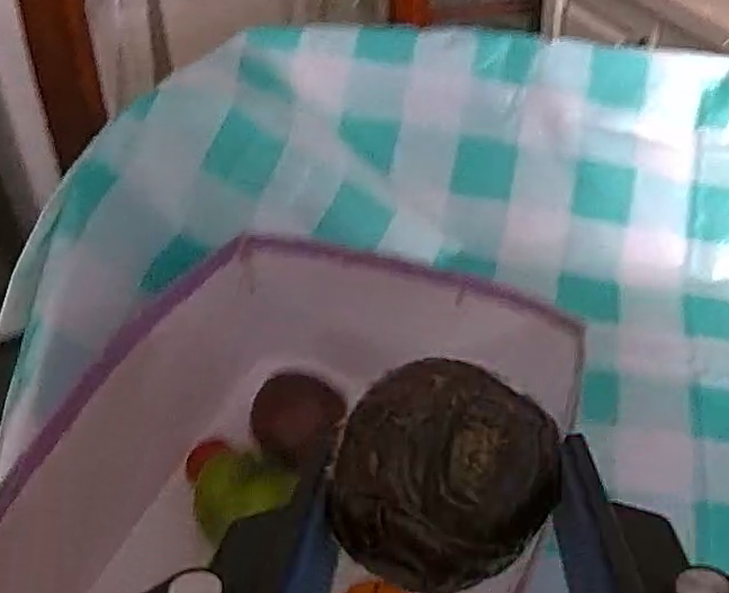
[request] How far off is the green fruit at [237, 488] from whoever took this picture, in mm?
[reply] 383 millimetres
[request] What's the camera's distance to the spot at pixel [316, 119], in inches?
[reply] 23.6 inches
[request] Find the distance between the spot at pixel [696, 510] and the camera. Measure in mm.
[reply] 409 millimetres
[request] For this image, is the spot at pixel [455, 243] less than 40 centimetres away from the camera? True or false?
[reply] False
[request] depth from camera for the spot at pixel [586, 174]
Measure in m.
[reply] 0.606 metres
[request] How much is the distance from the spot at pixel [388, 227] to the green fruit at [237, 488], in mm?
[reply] 279 millimetres
